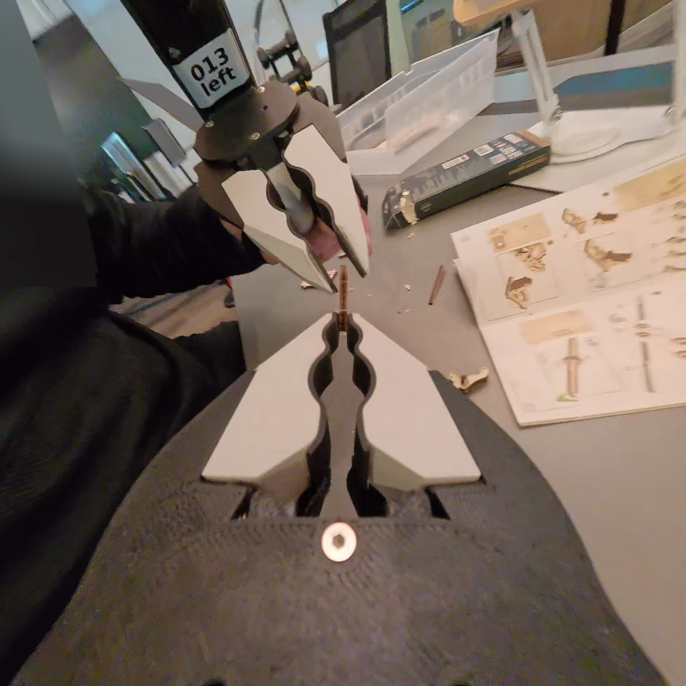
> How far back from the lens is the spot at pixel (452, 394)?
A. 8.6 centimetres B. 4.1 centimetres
A
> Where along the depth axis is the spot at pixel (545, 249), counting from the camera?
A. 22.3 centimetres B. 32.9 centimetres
A
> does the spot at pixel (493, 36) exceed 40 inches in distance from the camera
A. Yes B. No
B
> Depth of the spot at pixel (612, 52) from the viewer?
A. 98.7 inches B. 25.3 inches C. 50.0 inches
C
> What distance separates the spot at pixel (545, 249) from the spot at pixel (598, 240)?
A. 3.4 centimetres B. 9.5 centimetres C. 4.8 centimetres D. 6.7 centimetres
A
